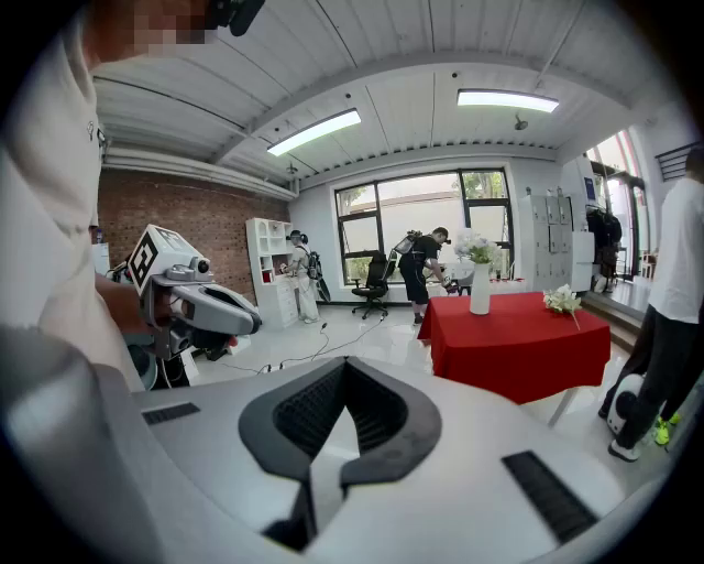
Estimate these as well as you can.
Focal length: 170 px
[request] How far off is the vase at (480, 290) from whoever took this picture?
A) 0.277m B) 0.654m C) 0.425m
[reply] B
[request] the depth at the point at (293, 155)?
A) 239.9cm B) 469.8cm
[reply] A
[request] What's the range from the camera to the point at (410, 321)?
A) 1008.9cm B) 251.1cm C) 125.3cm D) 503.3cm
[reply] B
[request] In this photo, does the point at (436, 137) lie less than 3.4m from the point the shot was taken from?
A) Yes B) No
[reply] A
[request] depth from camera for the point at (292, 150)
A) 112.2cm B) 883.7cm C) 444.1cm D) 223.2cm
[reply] D
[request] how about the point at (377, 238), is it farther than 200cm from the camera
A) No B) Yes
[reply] B
